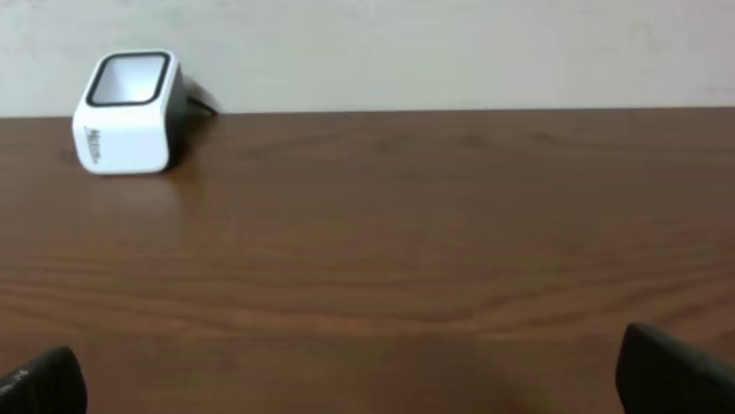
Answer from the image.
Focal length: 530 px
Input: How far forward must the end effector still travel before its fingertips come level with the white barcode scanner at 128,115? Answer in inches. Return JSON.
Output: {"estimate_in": 15.3}
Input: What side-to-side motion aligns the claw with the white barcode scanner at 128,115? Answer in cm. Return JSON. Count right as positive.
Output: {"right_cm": -19.3}
